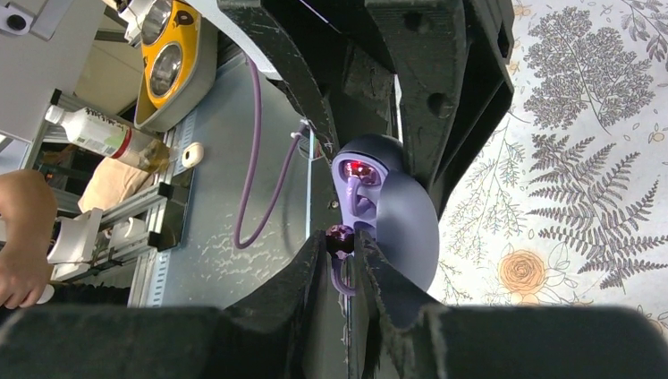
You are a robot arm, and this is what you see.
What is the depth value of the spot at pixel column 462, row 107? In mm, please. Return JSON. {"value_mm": 154}
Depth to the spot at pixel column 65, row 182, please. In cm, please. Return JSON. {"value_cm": 221.2}
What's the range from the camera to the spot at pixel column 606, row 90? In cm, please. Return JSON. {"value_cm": 35.3}
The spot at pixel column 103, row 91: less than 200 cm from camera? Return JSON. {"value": false}
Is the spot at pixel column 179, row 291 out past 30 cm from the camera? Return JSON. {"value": true}
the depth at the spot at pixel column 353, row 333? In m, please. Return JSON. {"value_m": 0.425}
